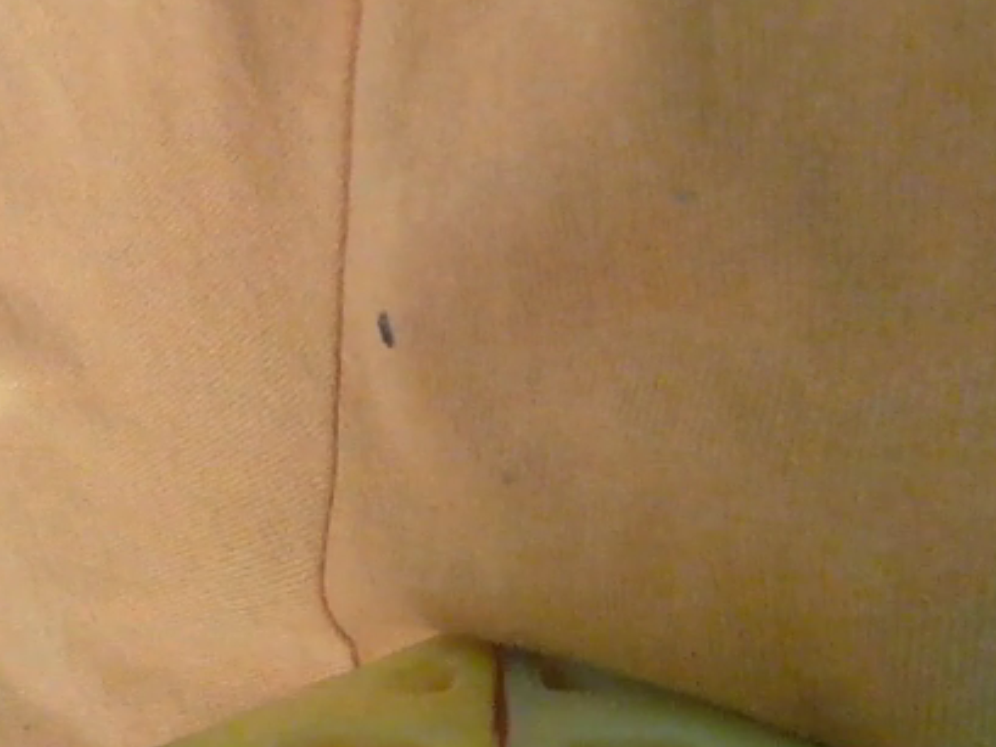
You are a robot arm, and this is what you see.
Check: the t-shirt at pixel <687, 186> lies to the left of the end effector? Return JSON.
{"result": false}
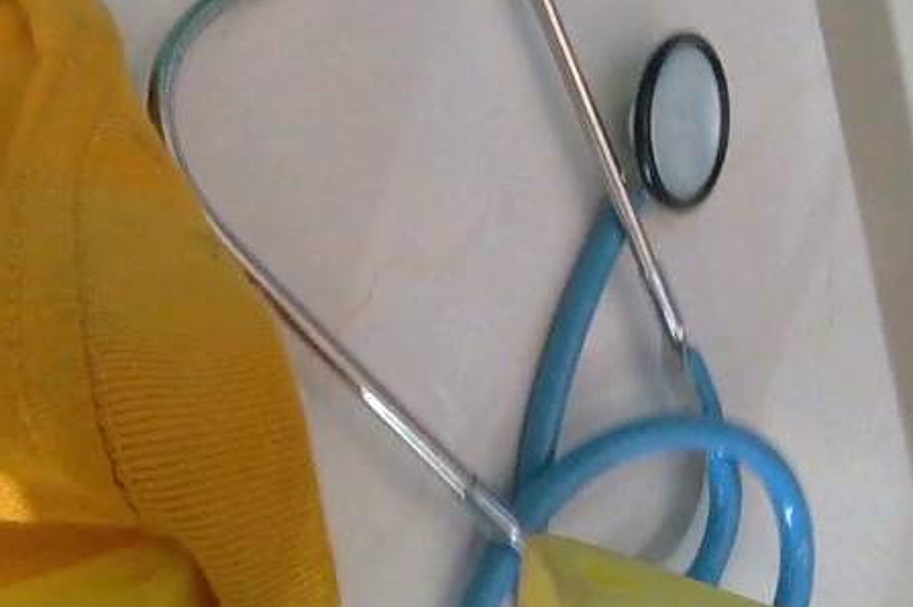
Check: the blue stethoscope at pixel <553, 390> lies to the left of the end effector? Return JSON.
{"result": false}
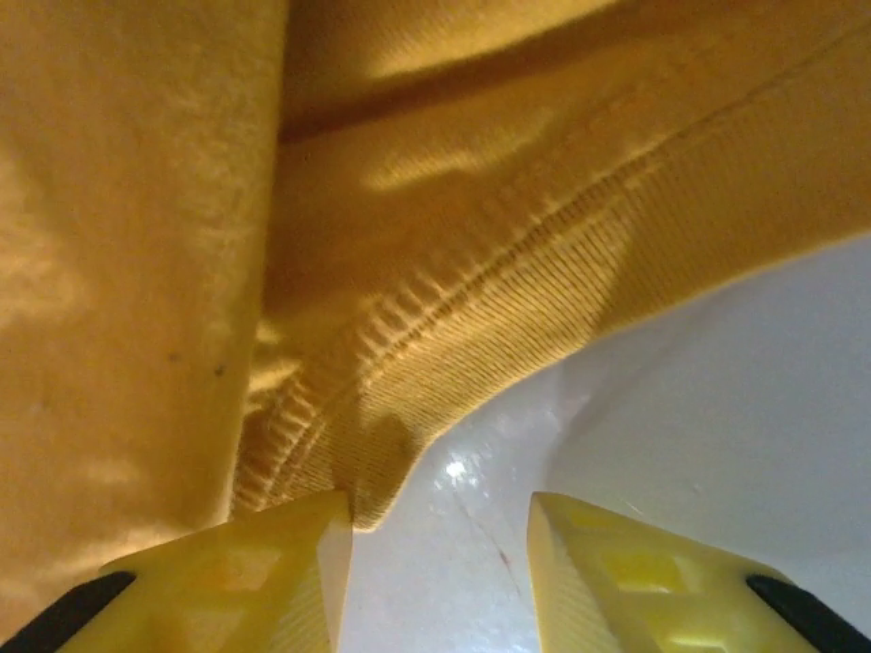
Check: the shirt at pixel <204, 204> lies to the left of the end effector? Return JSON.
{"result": true}
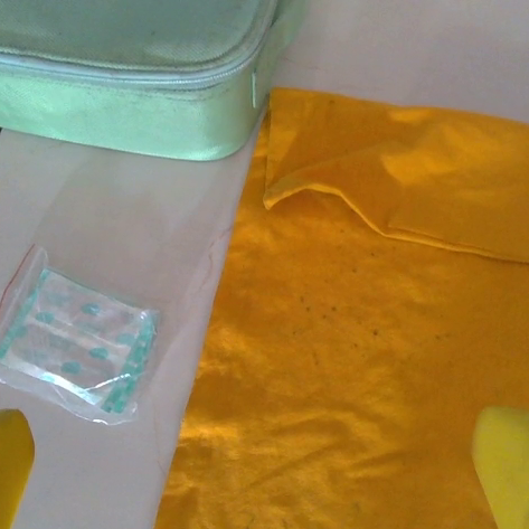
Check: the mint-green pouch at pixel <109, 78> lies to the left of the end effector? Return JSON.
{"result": true}
